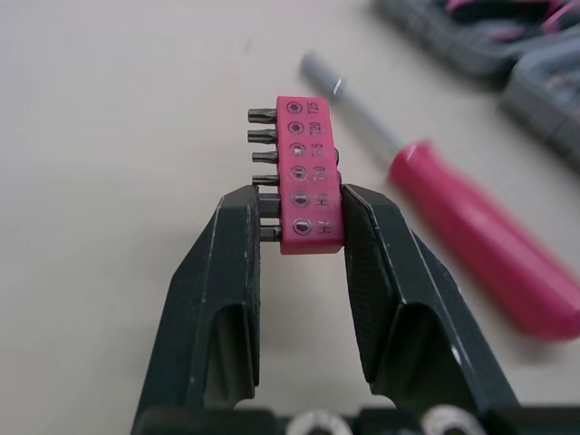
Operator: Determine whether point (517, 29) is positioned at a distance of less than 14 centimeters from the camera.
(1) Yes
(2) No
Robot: (2)
